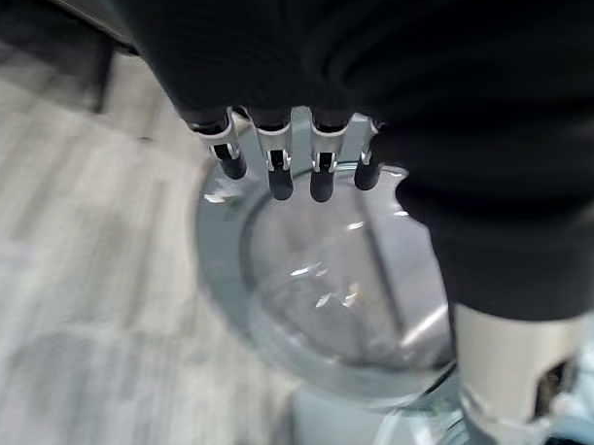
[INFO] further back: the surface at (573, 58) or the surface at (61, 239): the surface at (61, 239)
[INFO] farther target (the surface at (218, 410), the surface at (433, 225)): the surface at (218, 410)
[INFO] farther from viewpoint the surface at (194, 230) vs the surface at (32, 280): the surface at (32, 280)
